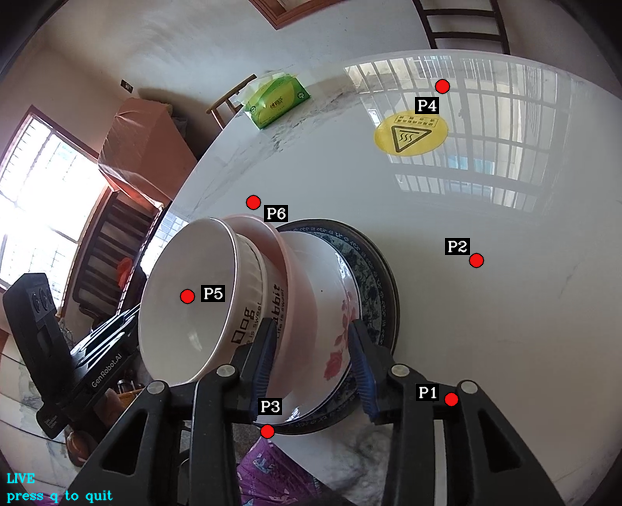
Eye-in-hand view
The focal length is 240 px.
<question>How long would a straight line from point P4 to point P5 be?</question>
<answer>around 441 millimeters</answer>
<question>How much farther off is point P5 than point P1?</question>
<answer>around 110 millimeters</answer>
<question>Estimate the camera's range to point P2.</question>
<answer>around 164 millimeters</answer>
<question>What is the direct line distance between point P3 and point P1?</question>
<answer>around 200 millimeters</answer>
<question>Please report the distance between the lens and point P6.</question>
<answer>around 357 millimeters</answer>
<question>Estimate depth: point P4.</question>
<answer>around 254 millimeters</answer>
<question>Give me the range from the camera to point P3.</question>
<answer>around 195 millimeters</answer>
